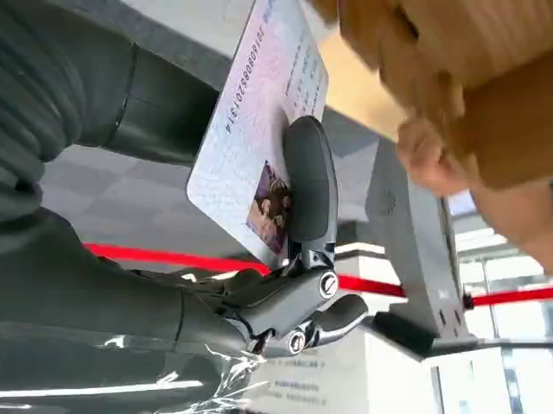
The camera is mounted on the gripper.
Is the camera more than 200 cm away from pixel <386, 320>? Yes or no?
no

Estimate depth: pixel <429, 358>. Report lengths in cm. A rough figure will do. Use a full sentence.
Looking through the camera, pixel <429, 358> is about 94 cm away.

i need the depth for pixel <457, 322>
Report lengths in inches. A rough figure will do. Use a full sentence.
Along the camera's viewing axis, pixel <457, 322> is 45 in out.

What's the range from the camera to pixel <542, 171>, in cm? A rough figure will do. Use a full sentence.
The depth of pixel <542, 171> is 17 cm.

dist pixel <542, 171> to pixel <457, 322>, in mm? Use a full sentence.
From pixel <542, 171> to pixel <457, 322> it is 1151 mm.

